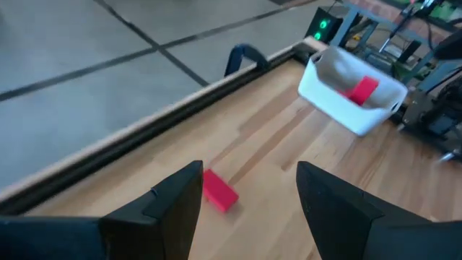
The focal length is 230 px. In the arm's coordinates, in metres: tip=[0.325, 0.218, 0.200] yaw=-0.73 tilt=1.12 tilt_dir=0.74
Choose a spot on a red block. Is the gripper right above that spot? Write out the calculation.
Red block: pixel (220, 193)
Going straight down, the gripper lands: below the picture
Offset right in the picture ≈ 0.014 m
Offset up in the picture ≈ 0.098 m
Picture right, in the arm's axes = (cos(yaw), sin(yaw)) = (cos(-0.73), sin(-0.73)) = (0.745, -0.667)
Picture up, in the arm's axes = (-sin(yaw), cos(yaw)) = (0.667, 0.745)
Move = offset right × picture right + offset up × picture up = 0.014 × (0.745, -0.667) + 0.098 × (0.667, 0.745) = (0.076, 0.064) m
Goal = tip + move = (0.325, 0.218) + (0.076, 0.064) = (0.401, 0.282) m
Distance to move = √(0.076² + 0.064²) = 0.099 m
Lined up (within 0.02 m)? 0.099 ≥ 0.02, so no
